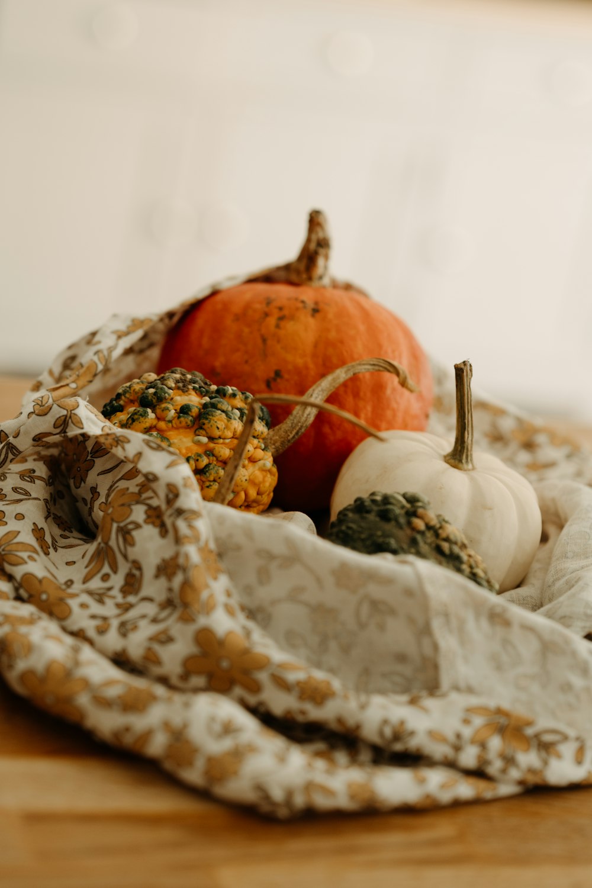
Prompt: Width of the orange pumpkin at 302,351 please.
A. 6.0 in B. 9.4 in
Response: A

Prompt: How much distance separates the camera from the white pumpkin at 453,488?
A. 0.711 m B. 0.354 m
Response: A

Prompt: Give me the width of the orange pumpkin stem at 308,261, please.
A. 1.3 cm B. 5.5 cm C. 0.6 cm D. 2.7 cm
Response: B

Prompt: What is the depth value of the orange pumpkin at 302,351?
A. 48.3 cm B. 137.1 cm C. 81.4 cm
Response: C

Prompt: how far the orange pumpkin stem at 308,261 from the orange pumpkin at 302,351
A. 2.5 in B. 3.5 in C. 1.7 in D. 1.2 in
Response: B

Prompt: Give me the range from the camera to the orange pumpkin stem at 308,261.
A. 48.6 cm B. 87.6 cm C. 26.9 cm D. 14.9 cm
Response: B

